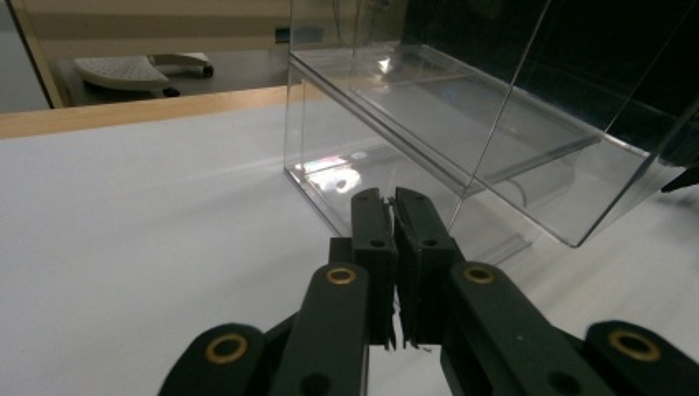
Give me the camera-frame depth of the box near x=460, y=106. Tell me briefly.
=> Looks like 6.4 inches.
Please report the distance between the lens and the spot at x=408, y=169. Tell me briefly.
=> About 8.5 inches from the camera.
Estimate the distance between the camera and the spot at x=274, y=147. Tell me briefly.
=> Looks like 15.1 inches.
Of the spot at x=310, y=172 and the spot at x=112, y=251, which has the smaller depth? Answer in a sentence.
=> The closer one is the spot at x=112, y=251.
